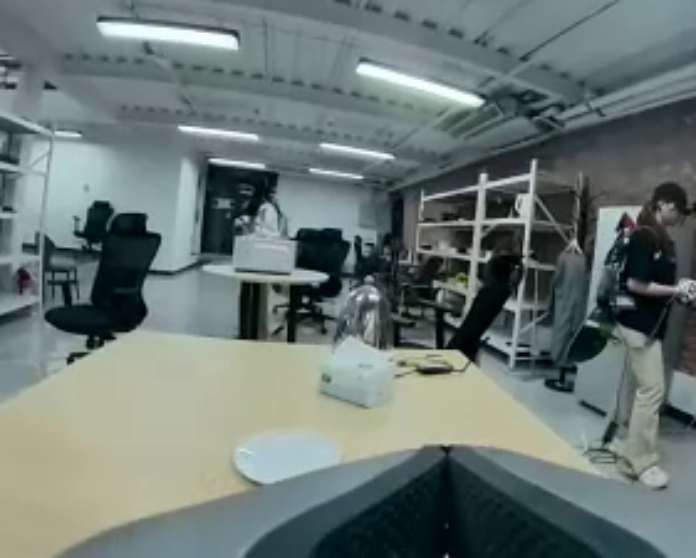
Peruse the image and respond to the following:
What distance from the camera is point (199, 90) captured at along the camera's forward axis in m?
4.374

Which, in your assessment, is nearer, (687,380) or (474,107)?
(687,380)

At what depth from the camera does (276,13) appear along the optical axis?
2.395 metres

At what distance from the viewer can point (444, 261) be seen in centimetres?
482.2

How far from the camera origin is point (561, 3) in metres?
1.872

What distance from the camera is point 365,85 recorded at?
3965 millimetres

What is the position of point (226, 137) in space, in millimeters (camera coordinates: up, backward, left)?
(1997, -5244, 1792)

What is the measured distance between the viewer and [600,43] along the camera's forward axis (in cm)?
213.5

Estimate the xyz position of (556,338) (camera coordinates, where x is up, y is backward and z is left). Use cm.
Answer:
(-49.2, -263.0, -163.3)

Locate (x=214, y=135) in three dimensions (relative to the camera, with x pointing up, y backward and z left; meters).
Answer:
(2.027, -5.219, 1.971)

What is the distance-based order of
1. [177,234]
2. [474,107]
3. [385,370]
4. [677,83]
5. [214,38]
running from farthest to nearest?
[177,234]
[474,107]
[214,38]
[677,83]
[385,370]

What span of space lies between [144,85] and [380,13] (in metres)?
3.425

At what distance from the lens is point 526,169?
13.025 feet

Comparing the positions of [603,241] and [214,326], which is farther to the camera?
[214,326]

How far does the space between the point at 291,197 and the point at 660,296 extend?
485.4 centimetres

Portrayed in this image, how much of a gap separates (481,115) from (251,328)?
10.619ft

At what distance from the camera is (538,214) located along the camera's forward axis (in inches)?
130.01

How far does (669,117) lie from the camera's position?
83.01 inches

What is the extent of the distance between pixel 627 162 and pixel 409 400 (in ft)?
10.362

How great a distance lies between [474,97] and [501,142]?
66.86 inches

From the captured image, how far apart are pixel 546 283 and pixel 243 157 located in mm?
4366

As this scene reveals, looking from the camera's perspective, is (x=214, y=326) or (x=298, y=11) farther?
(x=214, y=326)

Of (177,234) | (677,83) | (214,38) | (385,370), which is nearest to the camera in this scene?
(385,370)
